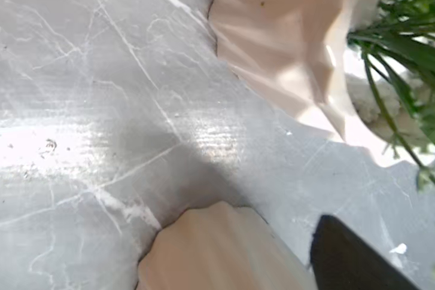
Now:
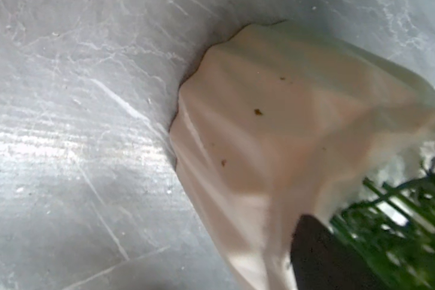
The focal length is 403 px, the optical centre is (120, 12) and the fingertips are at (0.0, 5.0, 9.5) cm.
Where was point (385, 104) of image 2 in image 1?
out of view
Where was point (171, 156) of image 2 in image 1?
[211, 40]
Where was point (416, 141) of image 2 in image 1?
out of view
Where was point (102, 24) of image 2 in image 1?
out of view
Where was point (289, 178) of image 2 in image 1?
out of view
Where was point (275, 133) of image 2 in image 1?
out of view
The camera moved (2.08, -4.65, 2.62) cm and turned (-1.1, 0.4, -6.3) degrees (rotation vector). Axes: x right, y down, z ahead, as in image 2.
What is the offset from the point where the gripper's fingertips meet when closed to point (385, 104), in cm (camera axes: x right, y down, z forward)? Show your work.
Same point in image 1: out of view, so can't triangulate
Depth by eye: about 11.2 cm
Right of the camera: about 7.4 cm
Down from the camera: about 2.4 cm
From the fingertips = (right, down, depth) - fingertips = (7.4, 2.4, 11.2) - (0.0, 5.0, 9.5) = (7.4, -2.6, 1.7) cm
Between the fingers? no
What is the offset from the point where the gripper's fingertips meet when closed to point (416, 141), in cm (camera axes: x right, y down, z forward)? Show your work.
Same point in image 1: out of view, so can't triangulate
Depth by eye: about 10.1 cm
Right of the camera: about 7.5 cm
Down from the camera: about 3.0 cm
From the fingertips = (right, down, depth) - fingertips = (7.5, 3.0, 10.1) - (0.0, 5.0, 9.5) = (7.5, -2.0, 0.6) cm
Between the fingers? no
